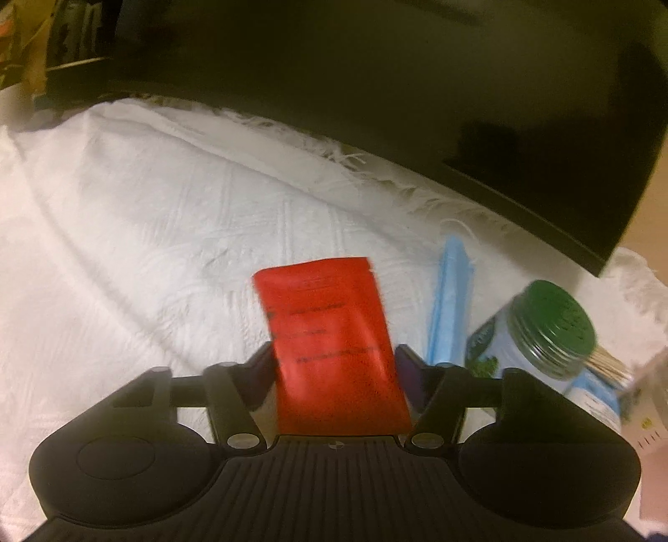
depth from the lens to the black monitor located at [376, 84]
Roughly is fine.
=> 23 cm
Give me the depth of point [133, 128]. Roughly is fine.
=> 27 cm
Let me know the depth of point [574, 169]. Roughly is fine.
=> 18 cm
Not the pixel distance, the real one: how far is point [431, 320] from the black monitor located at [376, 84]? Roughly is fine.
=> 20 cm
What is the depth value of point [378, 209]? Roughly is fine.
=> 29 cm
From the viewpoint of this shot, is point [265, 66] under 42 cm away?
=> yes
